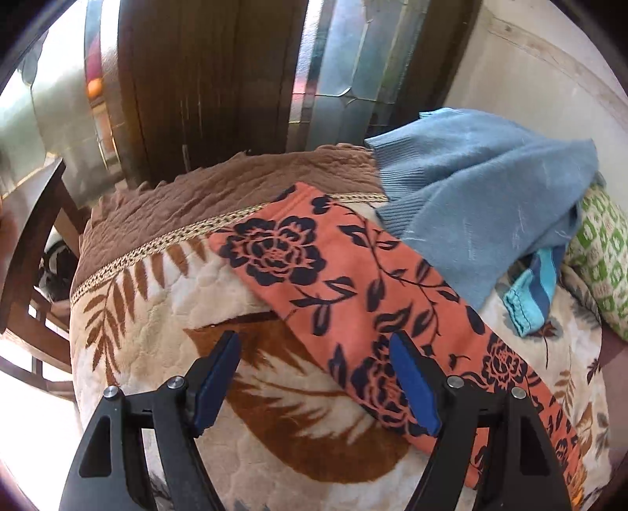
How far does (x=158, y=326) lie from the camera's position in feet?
0.40

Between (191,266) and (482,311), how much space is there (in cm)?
24.3

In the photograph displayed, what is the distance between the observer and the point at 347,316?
141mm

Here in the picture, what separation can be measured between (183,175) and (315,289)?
0.18 metres

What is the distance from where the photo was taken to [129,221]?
0.556 feet

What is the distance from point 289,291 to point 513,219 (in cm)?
28.0

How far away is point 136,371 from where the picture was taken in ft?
0.34

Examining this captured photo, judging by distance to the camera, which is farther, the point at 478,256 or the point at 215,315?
the point at 478,256

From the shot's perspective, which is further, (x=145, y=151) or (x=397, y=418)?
(x=145, y=151)

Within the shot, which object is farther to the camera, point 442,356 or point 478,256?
point 478,256

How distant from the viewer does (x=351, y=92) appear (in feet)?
1.80

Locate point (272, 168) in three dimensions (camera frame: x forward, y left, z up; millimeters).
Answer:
(231, 42, 106)

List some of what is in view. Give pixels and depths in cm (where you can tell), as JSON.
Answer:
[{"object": "leaf-patterned blanket", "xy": [157, 315], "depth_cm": 12.6}, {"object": "blue knitted sweater", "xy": [483, 189], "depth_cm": 21.6}, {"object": "green patterned pillow", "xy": [601, 252]}, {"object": "wooden chair", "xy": [35, 236]}, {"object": "door", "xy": [204, 79], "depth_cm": 36.0}, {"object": "teal striped garment", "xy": [534, 291]}]

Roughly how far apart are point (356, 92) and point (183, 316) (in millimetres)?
721

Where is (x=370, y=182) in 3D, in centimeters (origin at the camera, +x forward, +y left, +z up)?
(24.9, -6.3, 9.7)

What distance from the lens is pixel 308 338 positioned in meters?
0.13

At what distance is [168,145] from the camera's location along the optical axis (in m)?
0.45

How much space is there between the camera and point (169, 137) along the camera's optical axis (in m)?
0.43
